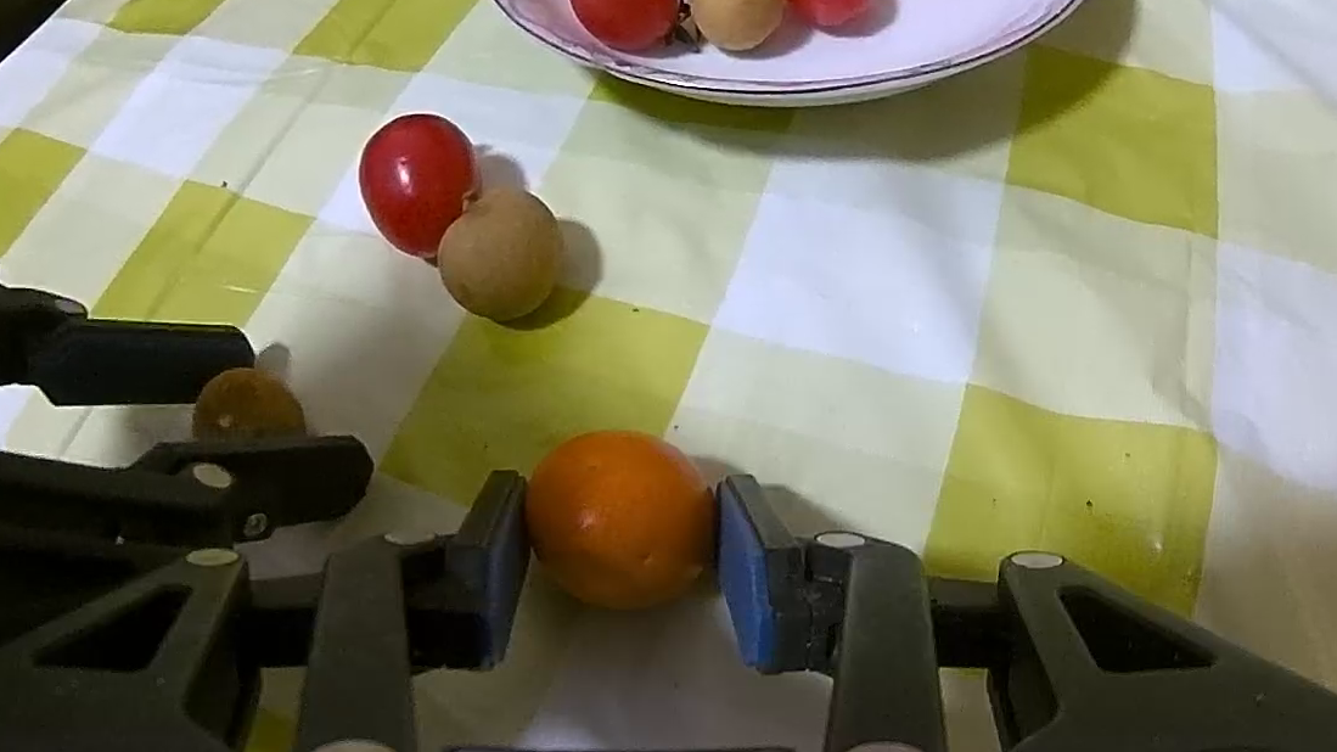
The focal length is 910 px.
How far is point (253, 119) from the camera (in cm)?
26.8
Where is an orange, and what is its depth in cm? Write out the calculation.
Pixel: (619, 520)
Edges: (621, 431), (621, 611)
Span in the image = 611 - 431 = 180 px
Real span ~ 2.8 cm
Depth = focal length * real span / span in the image = 910 * 2.8 / 180 = 14.2 cm
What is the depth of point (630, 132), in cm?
23.6
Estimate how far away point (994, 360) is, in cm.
17.9
